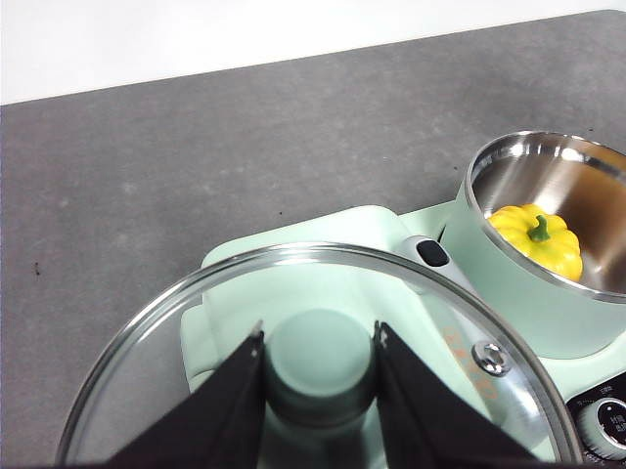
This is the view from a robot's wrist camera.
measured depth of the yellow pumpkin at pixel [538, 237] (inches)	13.1
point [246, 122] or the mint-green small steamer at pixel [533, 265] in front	mint-green small steamer at pixel [533, 265]
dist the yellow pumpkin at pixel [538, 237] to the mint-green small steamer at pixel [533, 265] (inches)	2.8
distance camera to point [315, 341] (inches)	4.3
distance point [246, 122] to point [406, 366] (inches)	20.0
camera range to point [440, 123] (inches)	23.1
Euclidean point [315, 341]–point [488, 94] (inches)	24.6
